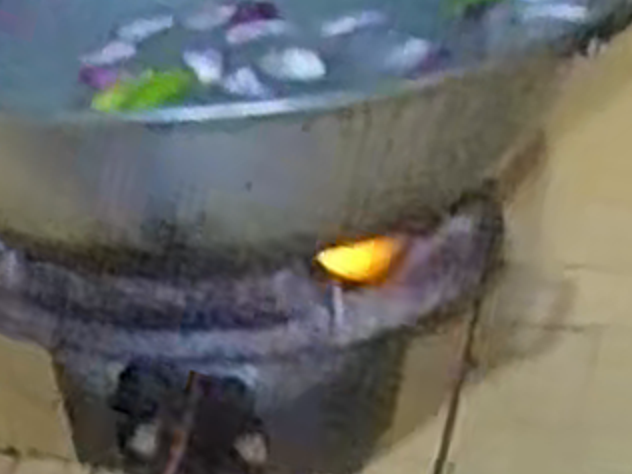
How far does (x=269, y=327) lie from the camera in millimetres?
751

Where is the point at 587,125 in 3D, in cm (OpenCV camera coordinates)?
(18.2, -7.6, 103.2)

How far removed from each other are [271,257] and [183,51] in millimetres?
110

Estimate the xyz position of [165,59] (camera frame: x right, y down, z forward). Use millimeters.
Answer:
(-74, -87, 737)

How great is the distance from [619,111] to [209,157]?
38.7 cm

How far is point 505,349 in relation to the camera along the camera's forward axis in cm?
101.7

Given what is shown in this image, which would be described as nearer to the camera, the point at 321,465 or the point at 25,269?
the point at 25,269

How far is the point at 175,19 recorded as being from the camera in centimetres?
78.3

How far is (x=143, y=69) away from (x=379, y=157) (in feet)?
0.445

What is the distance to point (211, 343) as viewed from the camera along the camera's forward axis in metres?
0.753

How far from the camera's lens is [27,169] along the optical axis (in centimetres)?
76.8

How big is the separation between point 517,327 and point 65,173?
1.260ft

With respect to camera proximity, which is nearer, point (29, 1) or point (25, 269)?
point (25, 269)

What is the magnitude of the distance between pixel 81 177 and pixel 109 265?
47 millimetres

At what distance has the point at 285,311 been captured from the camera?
0.750 metres

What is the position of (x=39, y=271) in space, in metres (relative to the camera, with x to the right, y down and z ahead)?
(-0.143, 0.018, 0.779)

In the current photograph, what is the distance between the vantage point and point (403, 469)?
89.6 cm

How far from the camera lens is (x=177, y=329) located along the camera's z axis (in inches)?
30.11

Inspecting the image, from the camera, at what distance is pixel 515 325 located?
1033 millimetres

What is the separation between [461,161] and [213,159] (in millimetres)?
121

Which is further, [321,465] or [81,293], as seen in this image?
[321,465]
